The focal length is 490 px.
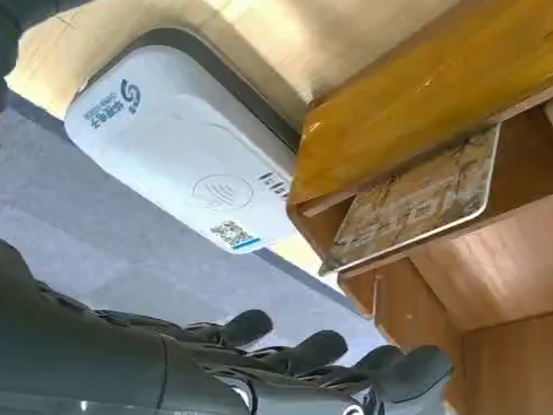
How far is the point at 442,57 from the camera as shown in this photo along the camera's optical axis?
0.170 metres

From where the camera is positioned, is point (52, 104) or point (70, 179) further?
point (70, 179)

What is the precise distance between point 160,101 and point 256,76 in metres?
0.044

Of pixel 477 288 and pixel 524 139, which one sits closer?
pixel 524 139

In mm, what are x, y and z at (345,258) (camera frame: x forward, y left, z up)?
(135, -19, -14)

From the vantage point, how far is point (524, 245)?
20.3 cm

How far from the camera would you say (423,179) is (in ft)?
0.461

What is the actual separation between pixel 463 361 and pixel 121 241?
1.835 metres

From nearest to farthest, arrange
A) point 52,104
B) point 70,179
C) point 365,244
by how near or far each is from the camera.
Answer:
point 365,244 → point 52,104 → point 70,179

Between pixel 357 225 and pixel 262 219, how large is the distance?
120 millimetres

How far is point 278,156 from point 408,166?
8.3cm

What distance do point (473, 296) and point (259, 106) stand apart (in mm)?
136

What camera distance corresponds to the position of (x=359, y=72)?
213 mm

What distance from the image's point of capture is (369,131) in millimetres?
179

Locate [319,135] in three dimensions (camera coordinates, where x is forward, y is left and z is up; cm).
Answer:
(20.6, -1.8, 3.0)

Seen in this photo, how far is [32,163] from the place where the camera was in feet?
5.446

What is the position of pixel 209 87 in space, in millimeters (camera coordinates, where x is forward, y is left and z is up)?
(205, 27, 49)

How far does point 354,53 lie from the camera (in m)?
0.208

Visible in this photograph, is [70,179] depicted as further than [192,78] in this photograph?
Yes

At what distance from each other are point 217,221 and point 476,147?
6.43 inches

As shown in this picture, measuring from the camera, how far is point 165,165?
0.782ft

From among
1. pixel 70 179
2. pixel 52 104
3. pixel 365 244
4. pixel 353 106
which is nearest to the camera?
pixel 365 244

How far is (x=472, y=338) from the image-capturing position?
0.239m
